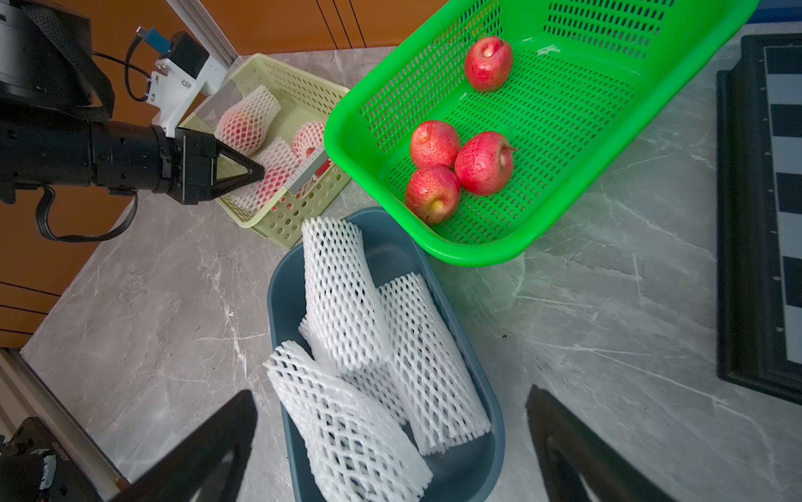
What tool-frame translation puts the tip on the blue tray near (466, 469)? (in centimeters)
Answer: 5.9 centimeters to the right, 16.5 centimeters down and 6.6 centimeters forward in the hand's frame.
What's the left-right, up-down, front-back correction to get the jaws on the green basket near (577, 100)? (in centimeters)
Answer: Should be 22.8 centimeters to the right, 8.2 centimeters up and 32.7 centimeters forward.
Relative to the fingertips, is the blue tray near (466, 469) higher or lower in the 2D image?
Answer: In the 2D image, the blue tray near (466, 469) appears lower than the fingertips.
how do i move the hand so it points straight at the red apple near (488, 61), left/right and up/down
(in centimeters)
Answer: About 11.9 centimeters to the right and 12.2 centimeters up.
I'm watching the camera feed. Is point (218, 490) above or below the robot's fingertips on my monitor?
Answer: Point (218, 490) appears below the robot's fingertips in the image.
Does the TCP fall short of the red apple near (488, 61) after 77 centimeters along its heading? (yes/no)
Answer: No
